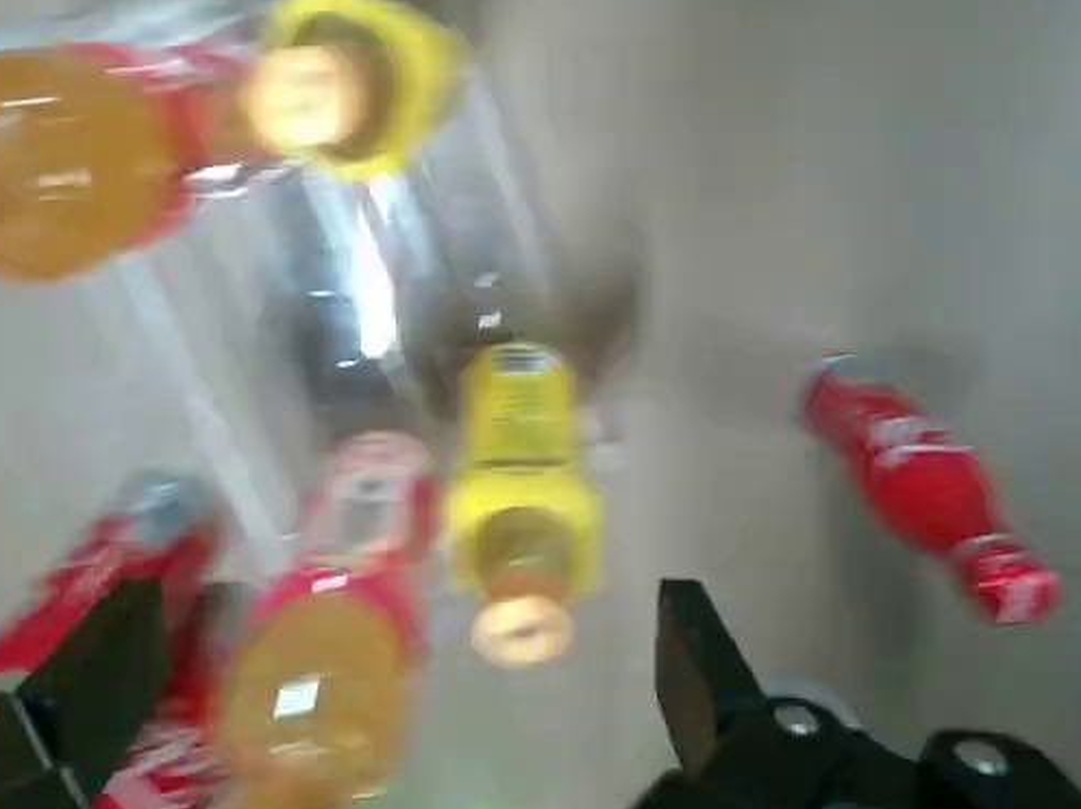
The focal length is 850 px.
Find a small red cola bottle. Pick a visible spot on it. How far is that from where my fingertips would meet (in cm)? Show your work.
Where the fingertips would meet: at (415, 592), depth ≈ 15.6 cm
Small red cola bottle: at (923, 481), depth ≈ 37.0 cm
Forward = object depth - fingertip depth = 37.0 - 15.6 = 21.4 cm
Right of the fingertips ≈ 21.3 cm
Down from the fingertips ≈ 2.1 cm
Distance = √(forward² + right² + down²) = √(21.4² + 21.3² + 2.1²) = 30.3 cm
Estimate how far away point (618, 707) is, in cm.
57.5
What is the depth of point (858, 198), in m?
0.455
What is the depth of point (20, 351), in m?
0.526
